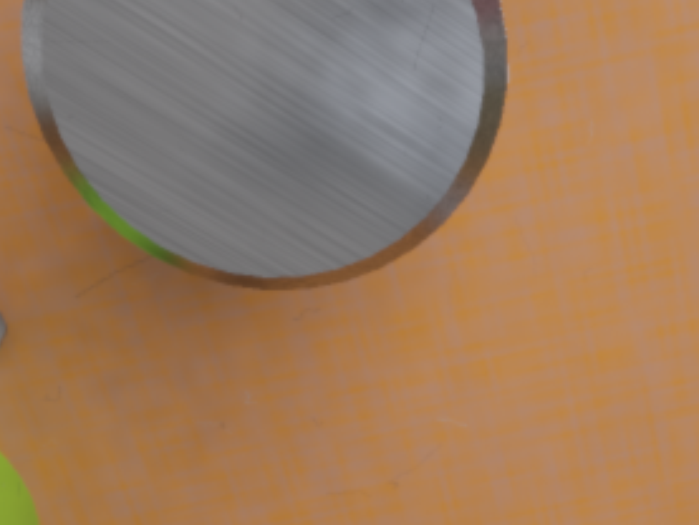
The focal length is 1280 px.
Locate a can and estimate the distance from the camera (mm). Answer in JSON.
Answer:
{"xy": [268, 39], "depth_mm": 196}

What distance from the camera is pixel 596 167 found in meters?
0.315

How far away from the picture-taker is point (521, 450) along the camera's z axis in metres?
0.346

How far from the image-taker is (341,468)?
1.149 feet

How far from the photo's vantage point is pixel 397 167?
0.664ft

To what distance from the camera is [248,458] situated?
13.78 inches

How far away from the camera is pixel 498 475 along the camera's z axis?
349 mm

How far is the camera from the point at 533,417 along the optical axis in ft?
1.121
